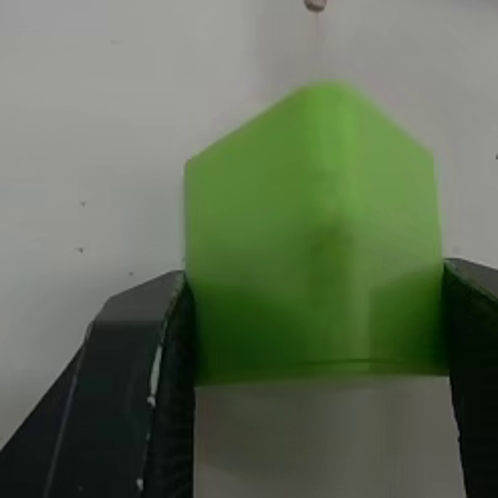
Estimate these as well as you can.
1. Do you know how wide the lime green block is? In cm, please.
roughly 3 cm
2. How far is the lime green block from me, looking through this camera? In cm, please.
roughly 8 cm
